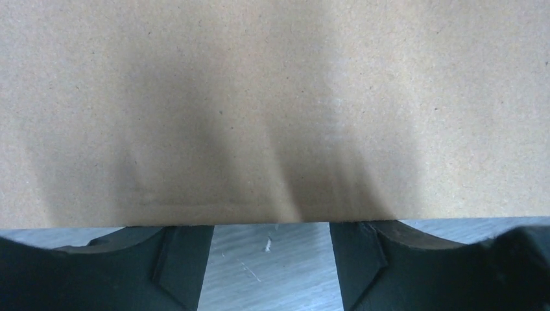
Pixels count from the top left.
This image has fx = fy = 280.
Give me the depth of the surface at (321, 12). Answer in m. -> 0.087 metres
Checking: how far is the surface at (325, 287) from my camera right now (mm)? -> 166 millimetres
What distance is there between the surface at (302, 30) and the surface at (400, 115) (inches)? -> 1.7 inches
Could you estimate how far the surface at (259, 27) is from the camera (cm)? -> 8.6 centimetres
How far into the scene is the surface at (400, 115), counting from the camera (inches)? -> 3.6 inches
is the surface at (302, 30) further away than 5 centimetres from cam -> yes
